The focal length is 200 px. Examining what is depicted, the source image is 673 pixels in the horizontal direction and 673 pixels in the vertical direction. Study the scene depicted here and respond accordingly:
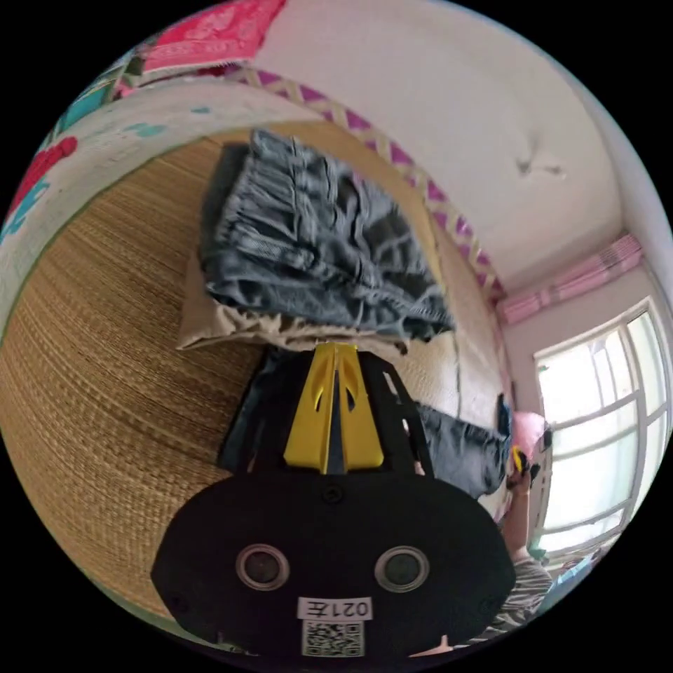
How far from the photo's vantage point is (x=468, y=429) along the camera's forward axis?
0.47m

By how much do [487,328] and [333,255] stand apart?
1454mm

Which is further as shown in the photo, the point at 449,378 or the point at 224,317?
the point at 449,378

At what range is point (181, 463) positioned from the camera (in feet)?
0.46

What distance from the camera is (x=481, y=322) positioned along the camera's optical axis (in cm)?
105.8

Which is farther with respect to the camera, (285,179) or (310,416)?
(285,179)

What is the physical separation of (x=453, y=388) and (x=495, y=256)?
1.83 metres

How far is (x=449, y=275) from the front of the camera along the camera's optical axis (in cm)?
85.6

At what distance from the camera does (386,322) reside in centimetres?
26.3

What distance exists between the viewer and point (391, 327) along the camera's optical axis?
27.3 cm

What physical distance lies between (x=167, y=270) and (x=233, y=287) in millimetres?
142

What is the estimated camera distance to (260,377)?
0.22 m

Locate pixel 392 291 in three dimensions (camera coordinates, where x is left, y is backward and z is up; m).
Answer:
(-0.061, -0.207, 0.055)

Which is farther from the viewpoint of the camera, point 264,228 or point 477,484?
point 477,484

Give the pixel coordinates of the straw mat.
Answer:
[105, 364]

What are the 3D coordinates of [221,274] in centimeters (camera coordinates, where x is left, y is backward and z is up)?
(8.4, -12.4, 4.9)

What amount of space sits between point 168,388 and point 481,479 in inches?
33.27

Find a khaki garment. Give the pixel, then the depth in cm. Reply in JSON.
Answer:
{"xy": [231, 326], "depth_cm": 17.9}

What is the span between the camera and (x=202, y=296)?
165mm

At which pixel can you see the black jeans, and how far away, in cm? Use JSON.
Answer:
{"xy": [459, 448], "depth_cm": 42.2}
